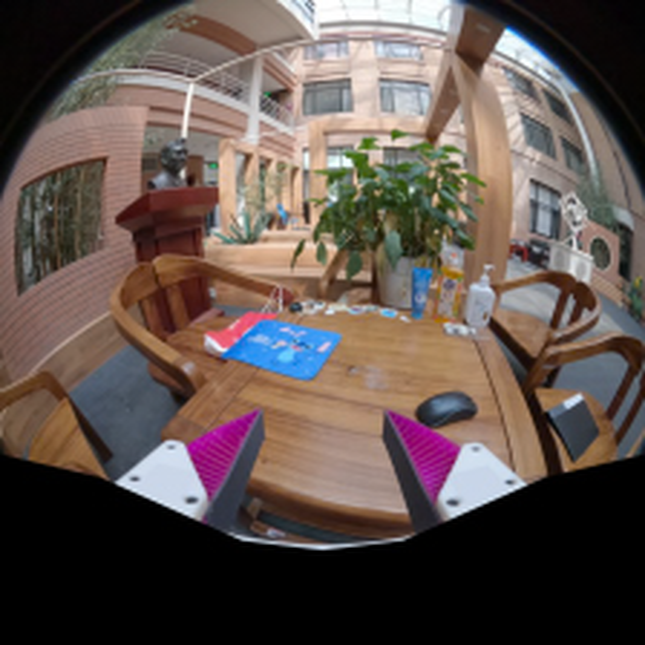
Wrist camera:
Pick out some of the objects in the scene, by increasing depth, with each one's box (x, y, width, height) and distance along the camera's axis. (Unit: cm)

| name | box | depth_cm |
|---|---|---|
| black computer mouse | [415, 392, 63, 37] | 37.5 |
| wooden chair | [109, 256, 170, 141] | 56.7 |
| blue mouse pad | [222, 320, 118, 60] | 60.1 |
| white pump bottle | [464, 265, 31, 63] | 67.7 |
| orange bottle | [432, 245, 32, 77] | 71.2 |
| blue tube | [412, 268, 20, 52] | 71.4 |
| red bag | [204, 311, 72, 43] | 83.5 |
| green potted plant | [311, 138, 176, 170] | 112.0 |
| dark bust statue | [147, 138, 40, 52] | 116.8 |
| wooden podium | [115, 187, 104, 147] | 123.4 |

